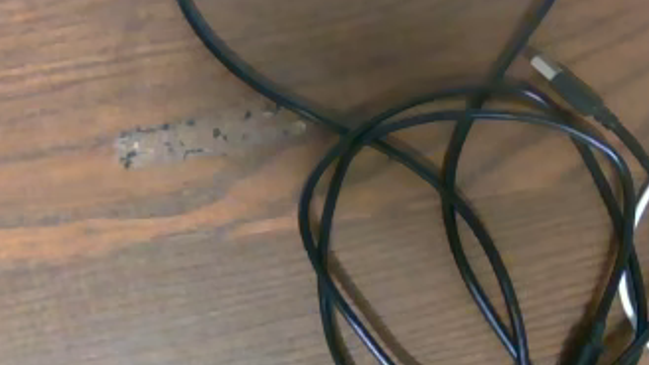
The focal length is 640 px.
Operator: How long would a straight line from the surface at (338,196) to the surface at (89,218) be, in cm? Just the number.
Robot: 10.4
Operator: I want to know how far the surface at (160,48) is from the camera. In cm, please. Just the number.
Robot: 28.0
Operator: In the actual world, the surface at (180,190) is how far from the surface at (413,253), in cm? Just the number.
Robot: 10.0
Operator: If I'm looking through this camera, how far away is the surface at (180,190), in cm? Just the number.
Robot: 26.7
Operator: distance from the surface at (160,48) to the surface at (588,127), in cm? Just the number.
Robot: 18.8
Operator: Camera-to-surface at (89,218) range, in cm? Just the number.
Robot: 26.2
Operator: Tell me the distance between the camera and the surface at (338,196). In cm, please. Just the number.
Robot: 26.8
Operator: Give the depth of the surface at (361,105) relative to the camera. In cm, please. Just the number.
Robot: 27.9
